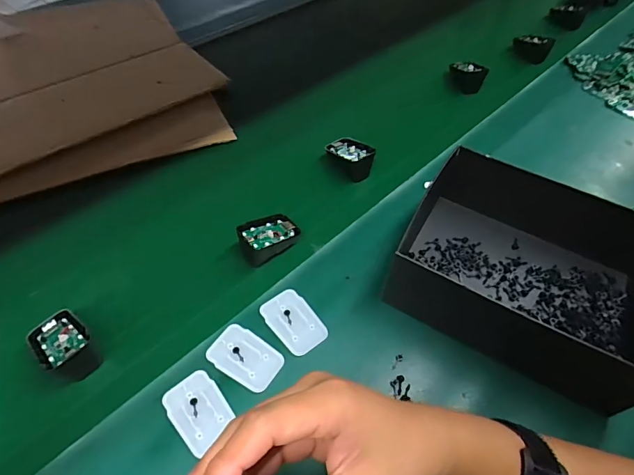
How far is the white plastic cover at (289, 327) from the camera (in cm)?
41.1
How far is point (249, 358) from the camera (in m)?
0.383
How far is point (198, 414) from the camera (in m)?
0.352
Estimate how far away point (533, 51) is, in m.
0.783
